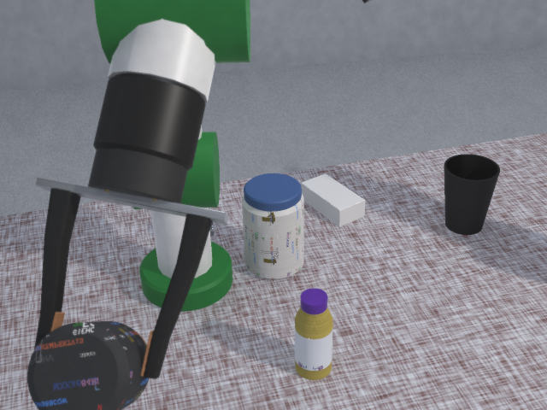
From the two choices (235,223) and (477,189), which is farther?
(235,223)

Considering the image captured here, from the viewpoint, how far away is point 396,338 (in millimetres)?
905

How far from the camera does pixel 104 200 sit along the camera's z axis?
0.522 metres

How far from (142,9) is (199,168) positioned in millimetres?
376

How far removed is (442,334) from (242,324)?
0.820ft

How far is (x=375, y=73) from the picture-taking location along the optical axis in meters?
3.380

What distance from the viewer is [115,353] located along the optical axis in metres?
0.457

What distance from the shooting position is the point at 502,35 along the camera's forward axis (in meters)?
3.560

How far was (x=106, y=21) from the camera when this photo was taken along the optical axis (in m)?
0.500

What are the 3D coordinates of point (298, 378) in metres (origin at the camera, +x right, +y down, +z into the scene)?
(0.029, 0.202, 0.853)

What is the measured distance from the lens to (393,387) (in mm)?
839

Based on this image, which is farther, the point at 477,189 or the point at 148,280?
the point at 477,189

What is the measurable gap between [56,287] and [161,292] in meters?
0.444

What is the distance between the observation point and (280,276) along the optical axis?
99.9cm

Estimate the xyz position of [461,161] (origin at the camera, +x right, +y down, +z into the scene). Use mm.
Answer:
(278, -64, 1090)

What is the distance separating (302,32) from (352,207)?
242.0cm

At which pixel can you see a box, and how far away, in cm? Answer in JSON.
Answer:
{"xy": [333, 200], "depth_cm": 111.8}

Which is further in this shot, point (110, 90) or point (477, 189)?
point (477, 189)
